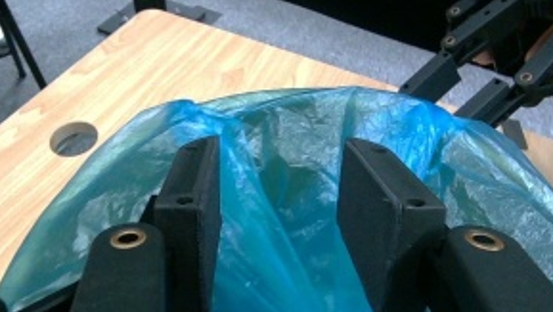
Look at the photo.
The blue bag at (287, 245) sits 164 millimetres from the camera.
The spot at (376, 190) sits 87 millimetres from the camera.
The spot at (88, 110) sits 455 millimetres from the camera.
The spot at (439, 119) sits 187 millimetres from the camera.
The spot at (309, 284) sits 163 millimetres from the camera.
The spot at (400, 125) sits 182 millimetres from the camera.
